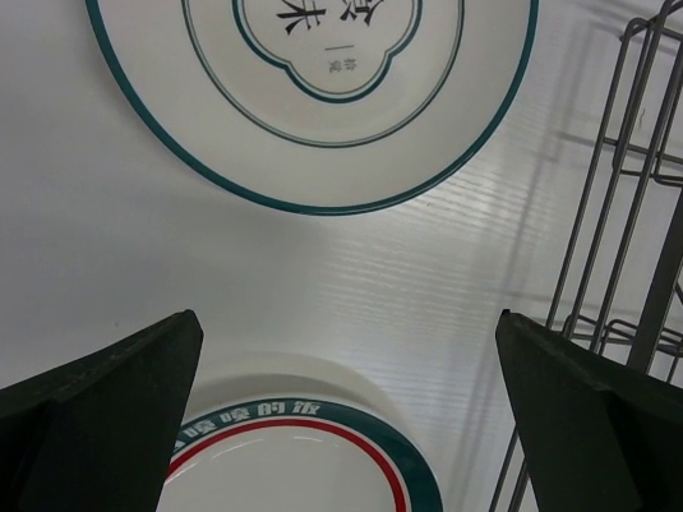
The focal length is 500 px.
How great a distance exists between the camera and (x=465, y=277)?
280 millimetres

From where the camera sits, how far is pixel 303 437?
0.274 meters

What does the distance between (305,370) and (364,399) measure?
3.9 centimetres

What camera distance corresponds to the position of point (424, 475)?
0.284 m

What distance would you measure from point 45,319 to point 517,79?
0.255m

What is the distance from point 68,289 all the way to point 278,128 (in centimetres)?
12.5

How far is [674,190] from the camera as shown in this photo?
0.296 m

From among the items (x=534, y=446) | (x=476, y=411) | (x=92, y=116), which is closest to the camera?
(x=534, y=446)

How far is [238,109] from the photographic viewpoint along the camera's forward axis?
23.4 centimetres

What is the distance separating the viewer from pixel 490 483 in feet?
1.035

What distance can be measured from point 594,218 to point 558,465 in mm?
228

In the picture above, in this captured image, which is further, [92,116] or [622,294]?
[622,294]

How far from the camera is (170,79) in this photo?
0.224 metres

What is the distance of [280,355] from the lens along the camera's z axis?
0.268 m

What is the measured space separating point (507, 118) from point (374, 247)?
100 mm

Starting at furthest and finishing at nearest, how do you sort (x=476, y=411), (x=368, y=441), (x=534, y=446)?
(x=476, y=411)
(x=368, y=441)
(x=534, y=446)

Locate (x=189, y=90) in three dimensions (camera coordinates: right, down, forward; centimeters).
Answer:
(-6.8, -7.4, 22.7)

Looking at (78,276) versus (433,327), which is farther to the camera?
(433,327)

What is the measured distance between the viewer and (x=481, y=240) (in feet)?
0.911

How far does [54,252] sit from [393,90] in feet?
0.583

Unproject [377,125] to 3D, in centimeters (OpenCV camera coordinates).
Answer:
(1.8, -6.5, 24.9)

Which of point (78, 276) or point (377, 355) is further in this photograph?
point (377, 355)

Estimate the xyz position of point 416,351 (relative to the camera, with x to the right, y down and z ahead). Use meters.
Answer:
(0.043, 0.055, 0.284)
